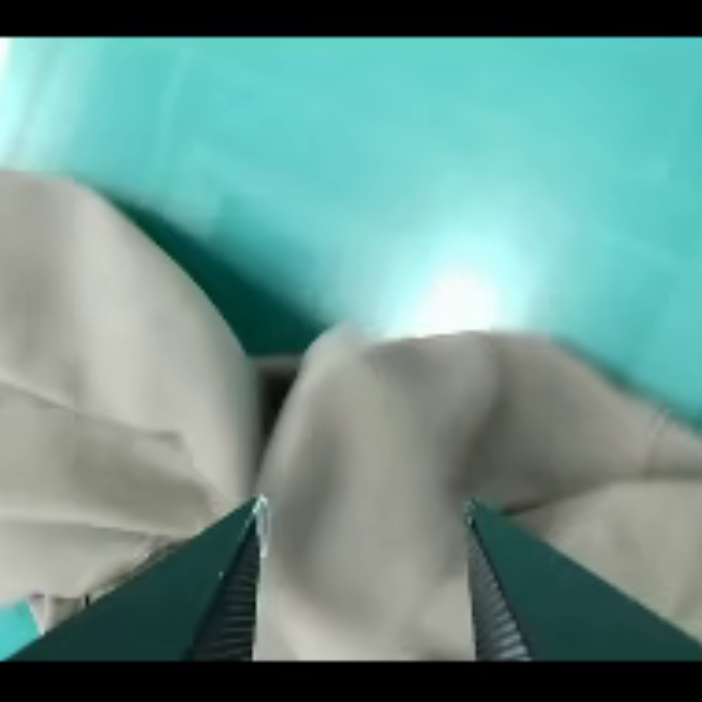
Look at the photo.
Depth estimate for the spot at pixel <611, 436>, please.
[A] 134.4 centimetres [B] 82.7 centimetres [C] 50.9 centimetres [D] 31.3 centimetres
D
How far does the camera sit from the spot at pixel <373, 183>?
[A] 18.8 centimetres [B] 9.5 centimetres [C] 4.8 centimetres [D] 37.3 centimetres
D
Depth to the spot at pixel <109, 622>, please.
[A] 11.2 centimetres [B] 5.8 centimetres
A
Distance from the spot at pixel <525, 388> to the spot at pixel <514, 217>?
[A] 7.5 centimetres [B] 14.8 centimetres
A
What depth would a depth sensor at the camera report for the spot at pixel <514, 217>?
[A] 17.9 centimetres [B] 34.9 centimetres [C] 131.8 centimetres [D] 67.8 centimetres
B
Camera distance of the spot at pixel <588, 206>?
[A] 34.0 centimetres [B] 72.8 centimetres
A
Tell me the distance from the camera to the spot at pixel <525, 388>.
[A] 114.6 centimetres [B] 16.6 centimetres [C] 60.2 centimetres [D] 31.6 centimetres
D
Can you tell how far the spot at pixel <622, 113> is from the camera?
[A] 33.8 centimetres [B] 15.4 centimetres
A
